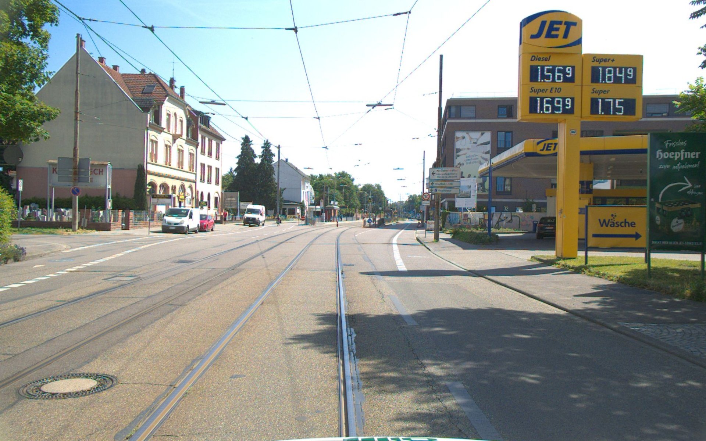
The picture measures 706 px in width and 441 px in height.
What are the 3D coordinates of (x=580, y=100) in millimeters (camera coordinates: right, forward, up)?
(7179, 19218, 3583)

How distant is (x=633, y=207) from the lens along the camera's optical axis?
17.4m

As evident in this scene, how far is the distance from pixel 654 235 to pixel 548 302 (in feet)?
14.0

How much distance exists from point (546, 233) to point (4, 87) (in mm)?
32430

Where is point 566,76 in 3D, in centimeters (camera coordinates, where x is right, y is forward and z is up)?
(695, 1988, 449)

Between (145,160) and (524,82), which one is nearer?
(524,82)

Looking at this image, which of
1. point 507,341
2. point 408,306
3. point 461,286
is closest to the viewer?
point 507,341

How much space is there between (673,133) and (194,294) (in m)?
11.0

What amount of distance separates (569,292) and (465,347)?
19.8 feet

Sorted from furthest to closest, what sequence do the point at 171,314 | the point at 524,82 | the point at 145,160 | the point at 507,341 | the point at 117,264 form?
the point at 145,160 → the point at 524,82 → the point at 117,264 → the point at 171,314 → the point at 507,341

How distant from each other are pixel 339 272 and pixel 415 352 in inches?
388

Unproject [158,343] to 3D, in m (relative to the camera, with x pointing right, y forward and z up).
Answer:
(-2.33, 6.90, -1.40)

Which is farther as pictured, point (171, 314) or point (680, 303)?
point (680, 303)

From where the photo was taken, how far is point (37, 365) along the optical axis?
5.81 m

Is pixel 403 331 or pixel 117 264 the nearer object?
pixel 403 331

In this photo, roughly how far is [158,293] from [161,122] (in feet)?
176

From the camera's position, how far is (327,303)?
1030 cm

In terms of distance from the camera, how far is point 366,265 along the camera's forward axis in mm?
18218

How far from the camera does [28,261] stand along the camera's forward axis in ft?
58.1

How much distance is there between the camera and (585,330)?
8.19 m

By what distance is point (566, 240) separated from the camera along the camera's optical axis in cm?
1978

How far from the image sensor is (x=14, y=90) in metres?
17.4

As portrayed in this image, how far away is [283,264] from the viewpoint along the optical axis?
59.6ft
